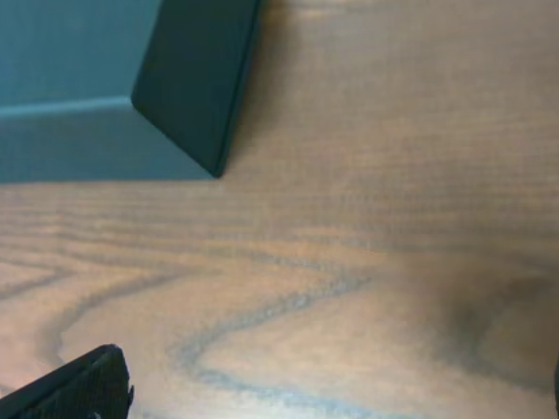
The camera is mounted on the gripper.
**Question:** Figure out whether the point at (14, 234) or the point at (493, 153) is nearer the camera. Tell me briefly.
**Answer:** Closer: the point at (493, 153)

**Question:** Which sits in front relative to the camera, the point at (438, 94) or the point at (552, 207)? Tell me briefly.
**Answer:** That would be the point at (552, 207).

**Question:** Depth estimate for the point at (517, 287), please. [cm] Tell me briefly.
**Answer:** 18.4 centimetres from the camera.

**Question:** Find the depth of the point at (210, 6). [cm] Tell me briefly.
**Answer:** Close to 26.4 centimetres.

